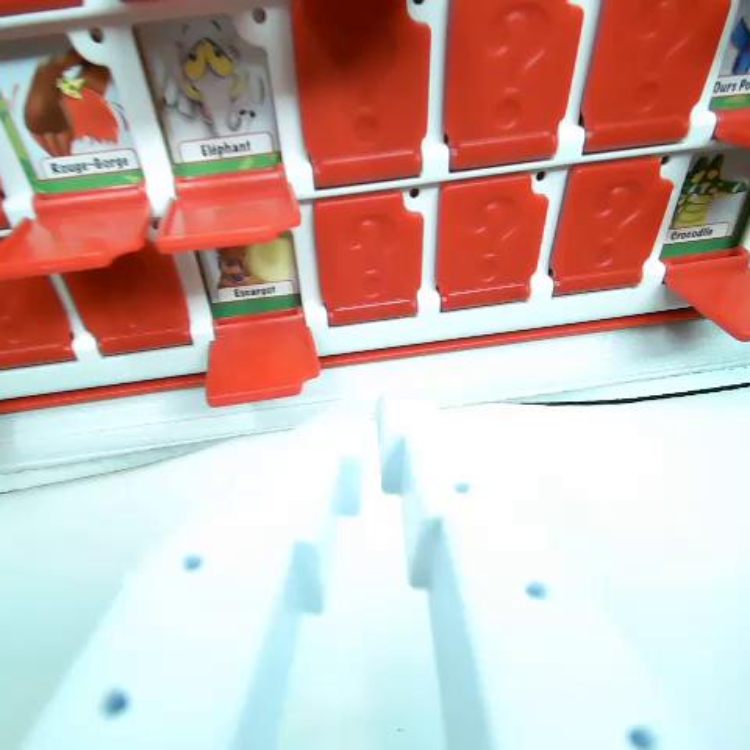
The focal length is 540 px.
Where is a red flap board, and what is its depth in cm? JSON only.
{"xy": [328, 219], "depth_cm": 13.3}
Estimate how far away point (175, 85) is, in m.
0.116
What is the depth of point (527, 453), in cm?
17.9
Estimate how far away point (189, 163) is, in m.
0.127
